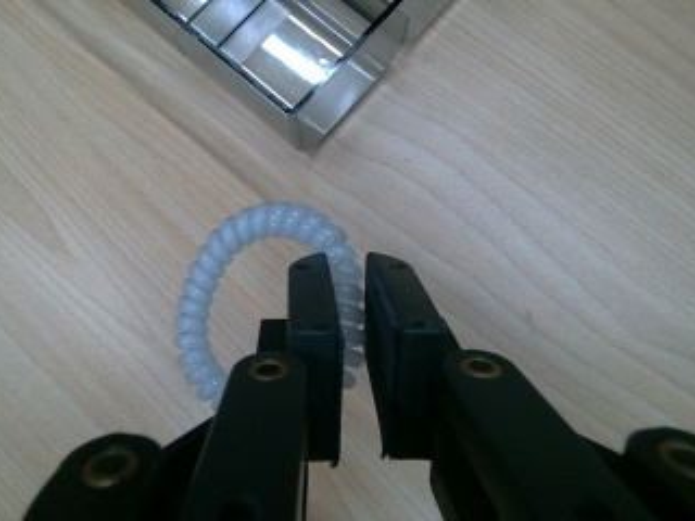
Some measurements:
Not the pixel distance, the real one: how far is the point near <305, 66> from the spot at <500, 491>? Answer in centimeters. 18.3 centimetres or so.
camera to the spot at <400, 55> distance pls
Answer in centimeters. 19.8 centimetres.
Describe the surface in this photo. It is a light wood-grain surface, such as a tabletop.
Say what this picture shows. A black two-fingered gripper is positioned over a pale, translucent coiled ring on a light wood-grain surface, with a shiny silver metal object partly in view at the top.
Guess how far the spot at <533, 31> is from the lens. Answer in centimeters. It's 20.2 centimetres away.
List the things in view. pale coiled ring, shiny silver metal object, black gripper fingers
